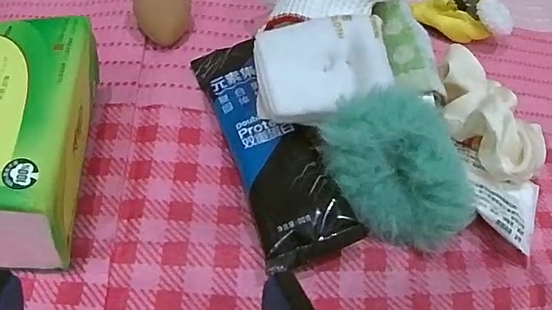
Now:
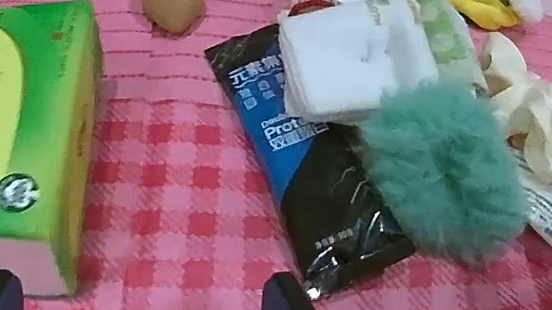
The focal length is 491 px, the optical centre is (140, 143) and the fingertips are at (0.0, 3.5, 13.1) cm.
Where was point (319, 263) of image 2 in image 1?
[280, 245]
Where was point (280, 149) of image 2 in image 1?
[251, 147]
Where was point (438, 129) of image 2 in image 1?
[387, 129]
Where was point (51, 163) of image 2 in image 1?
[50, 153]
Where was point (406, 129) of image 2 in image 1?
[358, 129]
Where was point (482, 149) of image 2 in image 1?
[428, 147]
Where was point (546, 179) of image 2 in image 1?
[500, 177]
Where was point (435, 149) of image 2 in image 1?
[384, 147]
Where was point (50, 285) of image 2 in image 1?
[47, 259]
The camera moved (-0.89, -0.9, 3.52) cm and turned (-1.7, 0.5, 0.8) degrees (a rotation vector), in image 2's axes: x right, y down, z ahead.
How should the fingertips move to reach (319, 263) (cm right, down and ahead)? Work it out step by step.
Same point in image 1: (280, 245)
Lens distortion: too large to triangulate
Depth by eye ≈ 18.8 cm
Right of the camera ≈ 7.3 cm
Down from the camera ≈ 4.9 cm
Offset = (right, down, depth) − fingertips = (7.3, 4.9, 18.8) − (0.0, 3.5, 13.1) = (7.3, 1.4, 5.7) cm
Between the fingers? no
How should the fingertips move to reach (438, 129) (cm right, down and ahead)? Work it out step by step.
Same point in image 1: (387, 129)
Lens distortion: too large to triangulate
Depth by eye ≈ 17.8 cm
Right of the camera ≈ 12.4 cm
Down from the camera ≈ -0.6 cm
Offset = (right, down, depth) − fingertips = (12.4, -0.6, 17.8) − (0.0, 3.5, 13.1) = (12.4, -4.1, 4.7) cm
Between the fingers? no
